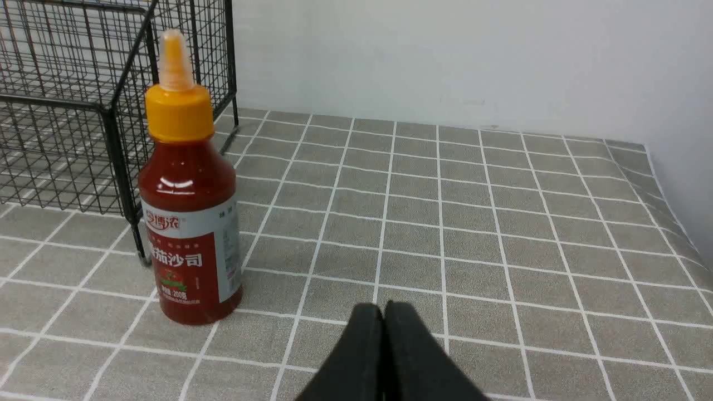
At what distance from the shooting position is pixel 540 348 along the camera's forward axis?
0.321m

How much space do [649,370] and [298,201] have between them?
28.3 cm

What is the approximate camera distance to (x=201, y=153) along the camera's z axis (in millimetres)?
263

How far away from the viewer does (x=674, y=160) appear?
60.6 cm

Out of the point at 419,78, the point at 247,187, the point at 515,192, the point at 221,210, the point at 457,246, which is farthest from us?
the point at 419,78

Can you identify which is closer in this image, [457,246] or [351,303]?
[351,303]

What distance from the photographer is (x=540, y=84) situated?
0.559 metres

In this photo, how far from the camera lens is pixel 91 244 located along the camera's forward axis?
0.365 m

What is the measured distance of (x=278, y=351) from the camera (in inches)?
11.85

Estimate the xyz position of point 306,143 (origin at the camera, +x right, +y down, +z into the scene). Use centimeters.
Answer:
(-6.3, -6.8, 52.0)

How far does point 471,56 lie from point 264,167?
25.3cm

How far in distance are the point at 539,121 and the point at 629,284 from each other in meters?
0.258

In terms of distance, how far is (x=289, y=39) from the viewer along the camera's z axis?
53.9 cm

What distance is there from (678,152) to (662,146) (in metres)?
0.022

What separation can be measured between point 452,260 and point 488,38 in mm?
271

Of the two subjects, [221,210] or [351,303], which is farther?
[351,303]

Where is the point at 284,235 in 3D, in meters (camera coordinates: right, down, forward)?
(-0.064, 0.020, 0.393)

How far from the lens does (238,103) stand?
583 millimetres

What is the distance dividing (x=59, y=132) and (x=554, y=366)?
478 millimetres

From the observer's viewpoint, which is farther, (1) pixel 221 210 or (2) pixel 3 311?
(2) pixel 3 311

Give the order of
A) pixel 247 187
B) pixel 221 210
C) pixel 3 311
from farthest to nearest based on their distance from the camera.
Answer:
1. pixel 247 187
2. pixel 3 311
3. pixel 221 210

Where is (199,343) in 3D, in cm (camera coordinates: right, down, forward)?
(-10.0, 8.0, 30.1)

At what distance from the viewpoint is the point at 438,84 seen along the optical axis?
0.563 metres
